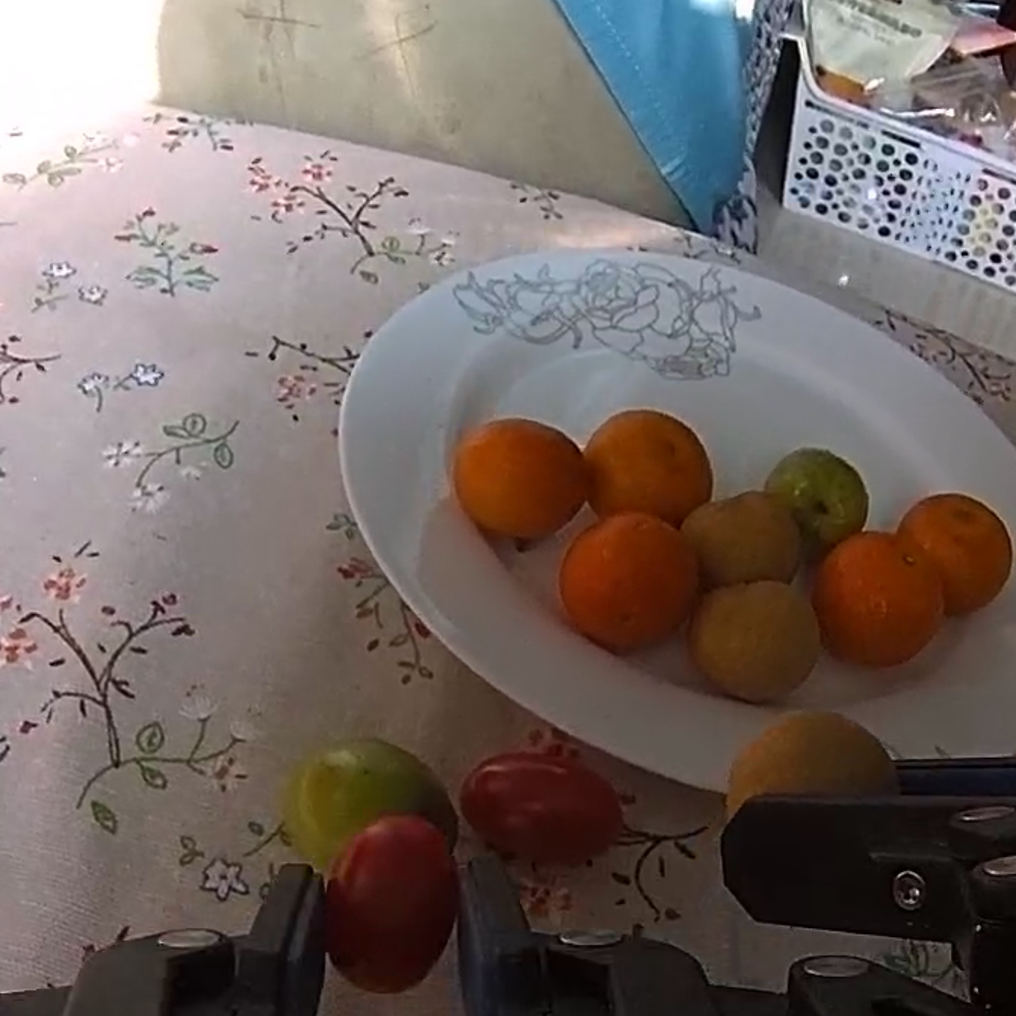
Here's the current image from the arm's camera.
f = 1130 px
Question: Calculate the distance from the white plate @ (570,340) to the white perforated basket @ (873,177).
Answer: 39.8 inches

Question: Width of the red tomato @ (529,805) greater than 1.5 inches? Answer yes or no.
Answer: No

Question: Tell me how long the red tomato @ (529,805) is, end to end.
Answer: 1.2 inches

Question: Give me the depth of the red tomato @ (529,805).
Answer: 8.1 inches

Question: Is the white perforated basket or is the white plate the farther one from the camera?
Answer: The white perforated basket

